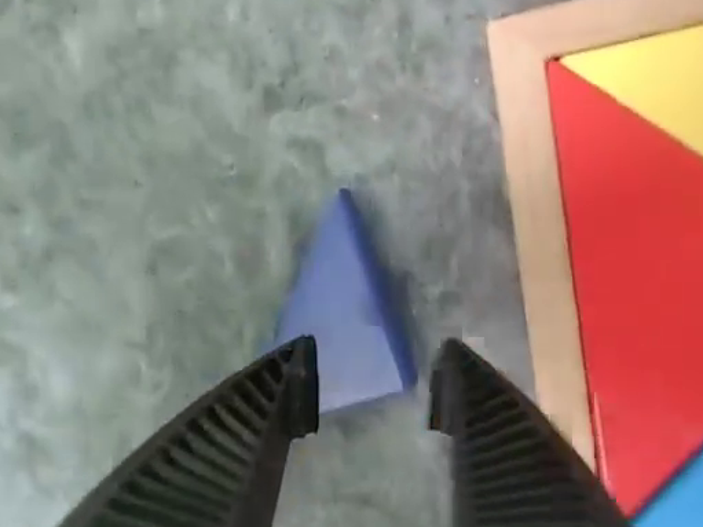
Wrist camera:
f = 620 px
* **less depth (the spot at 268,85 vs the large red triangle at 655,317):** The large red triangle at 655,317.
* **3D dist the square wooden tray at 517,178 to the spot at 566,160:** 1.0 cm.
* **camera depth of the yellow triangle at 696,83:** 11.2 cm.
* **viewer distance to the spot at 438,117:** 13.7 cm.
* **the square wooden tray at 517,178 depth value:** 12.5 cm.
